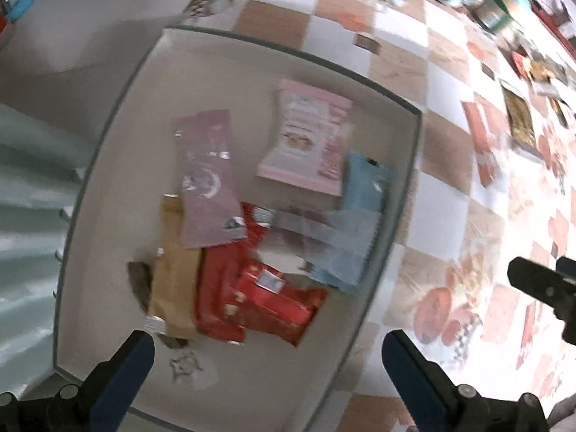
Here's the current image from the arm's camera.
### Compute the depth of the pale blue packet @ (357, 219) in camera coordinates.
0.169 meters from the camera.

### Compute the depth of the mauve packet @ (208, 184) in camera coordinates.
0.176 meters from the camera.

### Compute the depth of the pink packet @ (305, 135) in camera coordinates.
0.172 meters from the camera.

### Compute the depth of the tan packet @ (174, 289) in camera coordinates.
0.170 meters from the camera.

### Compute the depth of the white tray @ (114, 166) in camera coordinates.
0.179 meters from the camera.

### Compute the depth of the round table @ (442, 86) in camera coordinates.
0.194 meters from the camera.

